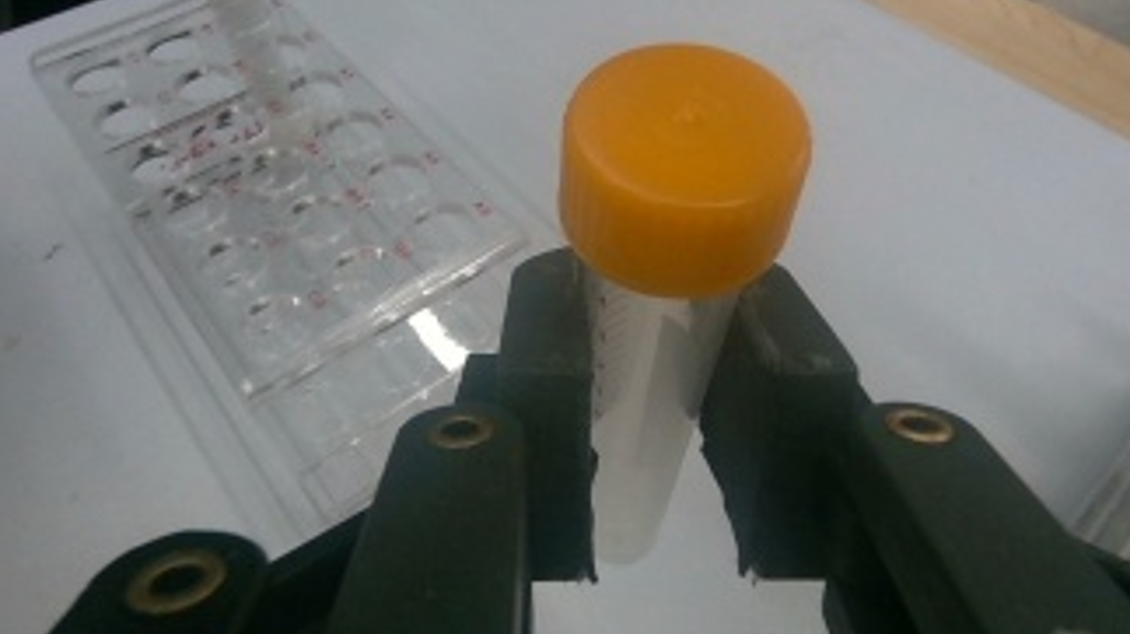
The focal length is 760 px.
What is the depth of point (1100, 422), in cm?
24.4
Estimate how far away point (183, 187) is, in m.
0.21
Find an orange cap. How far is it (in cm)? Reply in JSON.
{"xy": [687, 148], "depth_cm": 5.5}
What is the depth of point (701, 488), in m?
0.23
